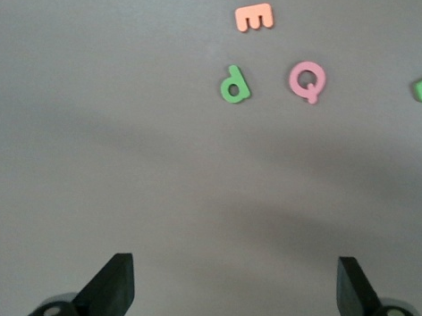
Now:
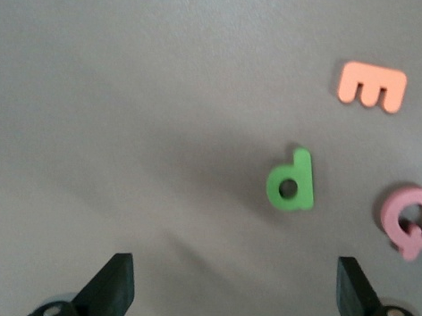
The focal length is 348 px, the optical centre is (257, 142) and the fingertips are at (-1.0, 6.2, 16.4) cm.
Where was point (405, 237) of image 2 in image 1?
[306, 91]
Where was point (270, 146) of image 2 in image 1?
[215, 70]
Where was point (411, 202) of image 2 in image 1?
[300, 70]
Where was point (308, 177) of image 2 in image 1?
[241, 79]
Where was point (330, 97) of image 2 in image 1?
[235, 32]
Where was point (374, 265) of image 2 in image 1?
[297, 114]
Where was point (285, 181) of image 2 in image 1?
[230, 86]
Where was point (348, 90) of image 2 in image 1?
[242, 24]
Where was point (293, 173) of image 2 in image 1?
[233, 80]
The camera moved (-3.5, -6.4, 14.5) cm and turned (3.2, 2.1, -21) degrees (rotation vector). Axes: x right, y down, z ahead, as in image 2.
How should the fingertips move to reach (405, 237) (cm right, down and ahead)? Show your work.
In image 1: (306, 91)
Lens distortion: small
Without the rotation = (306, 91) rotated by (-3.2, -2.1, 21) degrees = (304, 129)
Parallax in y = 129 - 237 = -108 px
Pixels from centre = 129 - 142 = -13 px
Depth = (focal length * move down - pixels from centre * move ahead) / parallax = (348 * (-6.4) - (-13) * 14.5) / (-108) = (-2227.2 - (-188.5)) / (-108) = -2038.7 / (-108) = 18.9 cm
Right of the camera ≈ 8.1 cm
Down from the camera ≈ 5.3 cm
From the fingertips = (right, down, depth) - fingertips = (8.1, 5.3, 18.9) - (-1.0, 6.2, 16.4) = (9.1, -0.9, 2.5) cm
Between the fingers? no
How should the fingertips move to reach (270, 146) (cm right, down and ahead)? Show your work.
In image 1: (215, 70)
Lens distortion: small
Without the rotation = (215, 70) rotated by (-3.2, -2.1, 21) degrees = (228, 77)
Parallax in y = 77 - 146 = -69 px
Pixels from centre = 77 - 142 = -65 px
Depth = (focal length * move down - pixels from centre * move ahead) / parallax = (348 * (-6.4) - (-65) * 14.5) / (-69) = (-2227.2 - (-942.5)) / (-69) = -1284.7 / (-69) = 18.6 cm
Right of the camera = (x - centre x) * depth / focal length = (270 - 257) * 18.6 / 348 = 0.7 cm
Down from the camera = (y - centre y) * depth / focal length = (146 - 142) * 18.6 / 348 = 0.2 cm
From the fingertips = (right, down, depth) - fingertips = (0.7, 0.2, 18.6) - (-1.0, 6.2, 16.4) = (1.7, -6.0, 2.2) cm
Between the fingers? no
